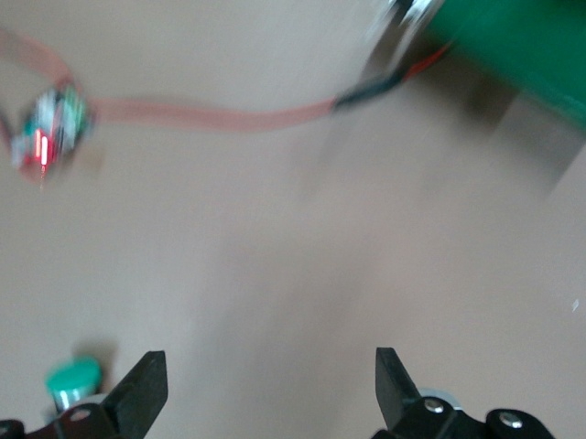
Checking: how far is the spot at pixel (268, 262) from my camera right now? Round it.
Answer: About 30cm.
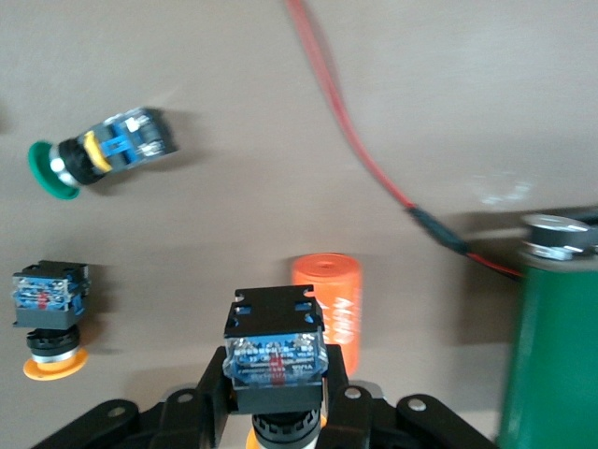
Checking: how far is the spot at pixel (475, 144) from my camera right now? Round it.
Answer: About 25cm.
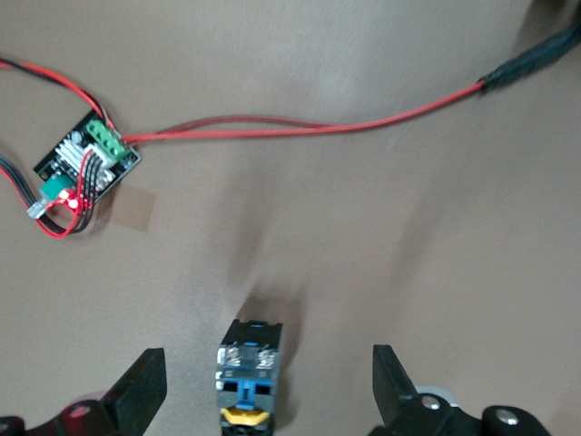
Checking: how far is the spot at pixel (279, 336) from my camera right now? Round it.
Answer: About 19cm.
